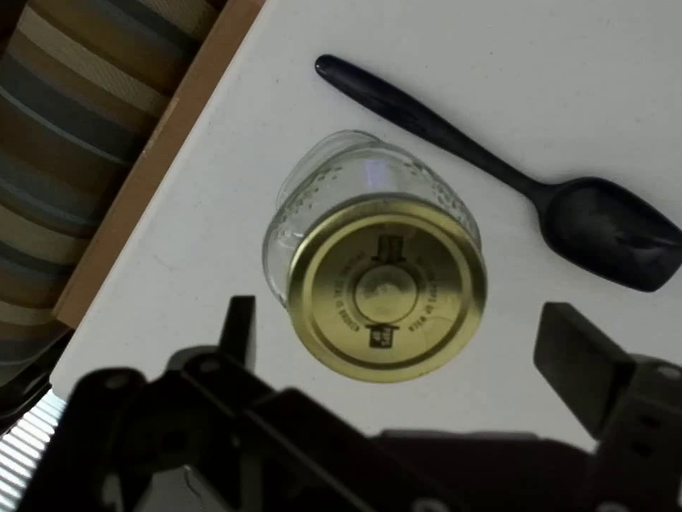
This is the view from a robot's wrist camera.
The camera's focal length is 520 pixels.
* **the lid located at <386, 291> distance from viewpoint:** 161mm
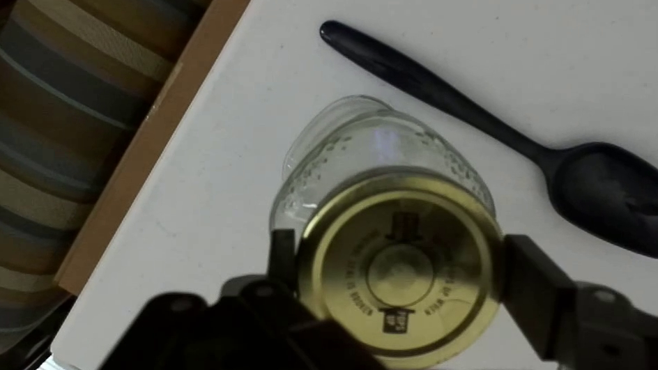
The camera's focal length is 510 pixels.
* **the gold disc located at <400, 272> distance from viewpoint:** 154mm
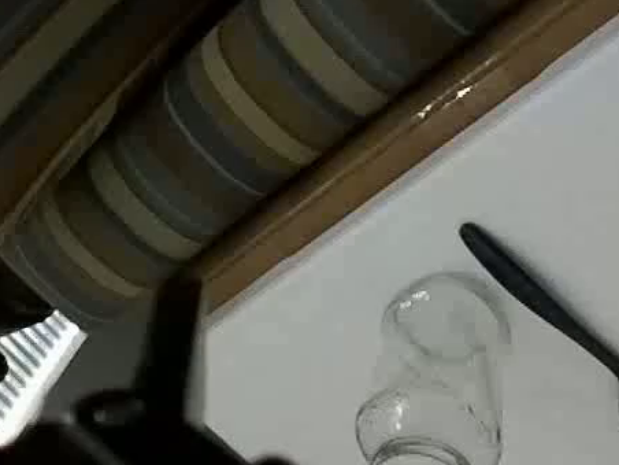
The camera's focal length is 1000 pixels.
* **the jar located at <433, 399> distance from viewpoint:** 593mm
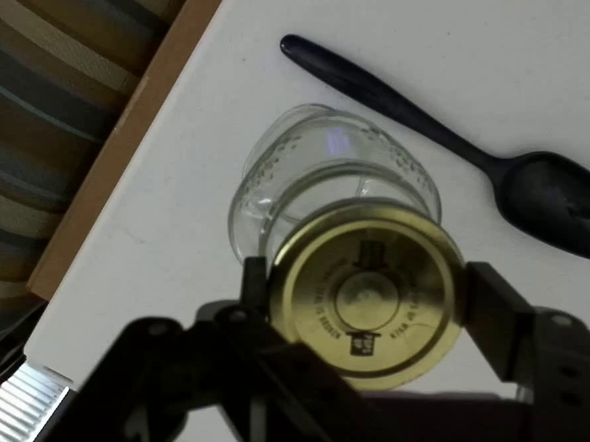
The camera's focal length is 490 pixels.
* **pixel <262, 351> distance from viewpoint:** 100mm
